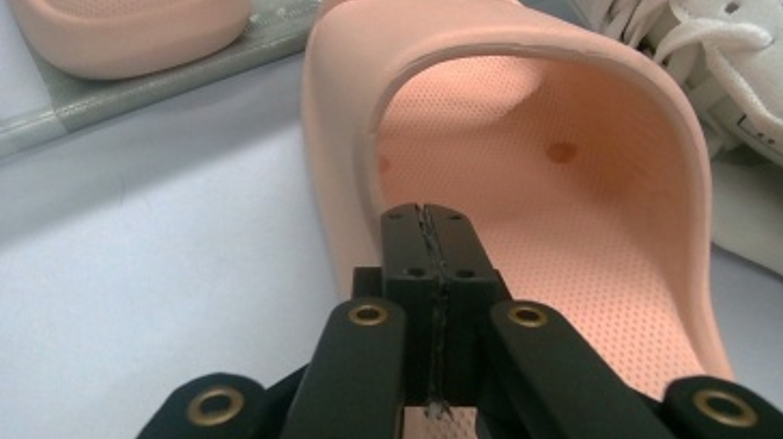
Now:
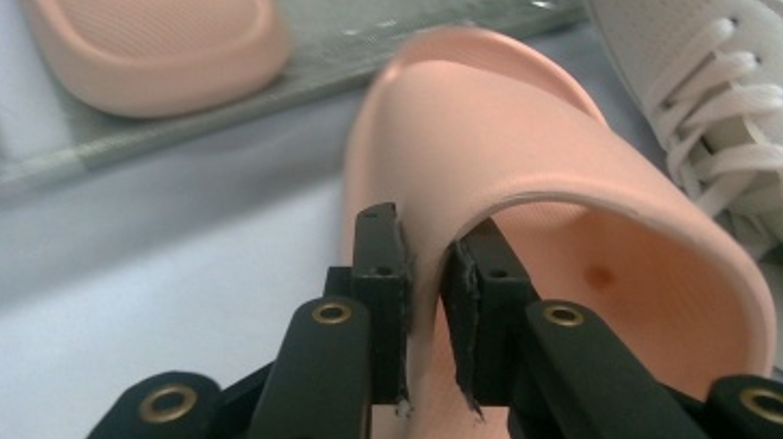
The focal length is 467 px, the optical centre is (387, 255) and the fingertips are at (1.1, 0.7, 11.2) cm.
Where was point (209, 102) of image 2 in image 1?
[174, 58]
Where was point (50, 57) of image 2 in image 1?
[27, 29]
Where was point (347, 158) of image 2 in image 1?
[301, 101]
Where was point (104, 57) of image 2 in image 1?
[71, 19]
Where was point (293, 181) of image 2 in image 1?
[258, 128]
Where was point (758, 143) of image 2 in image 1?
[683, 22]
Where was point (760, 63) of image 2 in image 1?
out of view
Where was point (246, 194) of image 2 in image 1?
[215, 141]
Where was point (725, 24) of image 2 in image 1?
out of view
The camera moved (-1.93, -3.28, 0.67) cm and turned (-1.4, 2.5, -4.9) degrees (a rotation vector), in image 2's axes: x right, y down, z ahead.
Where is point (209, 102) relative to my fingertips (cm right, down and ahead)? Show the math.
Same point in image 1: (174, 58)
Lens distortion: small
Corrected for the turn = (174, 58) rotated by (1.4, -2.5, 4.9) degrees = (165, 21)
Parallax in y = 21 - 102 = -81 px
Pixels from centre = 21 - 255 = -234 px
Depth = (focal length * move down - pixels from centre * move ahead) / parallax = (467 * (-3.28) - (-234) * 0.67) / (-81) = (-1531.76 - (-156.78)) / (-81) = -1374.98 / (-81) = 17.0 cm
Right of the camera = (x - centre x) * depth / focal length = (209 - 387) * 17.0 / 467 = -6.5 cm
Down from the camera = (y - centre y) * depth / focal length = (102 - 255) * 17.0 / 467 = -5.6 cm
From the fingertips = (right, down, depth) - fingertips = (-6.5, -5.6, 17.0) - (1.1, 0.7, 11.2) = (-7.6, -6.3, 5.8) cm
Between the fingers? no
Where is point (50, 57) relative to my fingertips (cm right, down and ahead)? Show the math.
Same point in image 1: (27, 29)
Lens distortion: small
Corrected for the turn = (27, 29) rotated by (1.4, -2.5, 4.9) degrees = (11, -26)
Parallax in y = -26 - 57 = -83 px
Pixels from centre = -26 - 255 = -281 px
Depth = (focal length * move down - pixels from centre * move ahead) / parallax = (467 * (-3.28) - (-281) * 0.67) / (-83) = (-1531.76 - (-188.27)) / (-83) = -1343.49 / (-83) = 16.2 cm
Right of the camera = (x - centre x) * depth / focal length = (50 - 387) * 16.2 / 467 = -11.7 cm
Down from the camera = (y - centre y) * depth / focal length = (57 - 255) * 16.2 / 467 = -6.9 cm
From the fingertips = (right, down, depth) - fingertips = (-11.7, -6.9, 16.2) - (1.1, 0.7, 11.2) = (-12.8, -7.6, 5.0) cm
Between the fingers? no
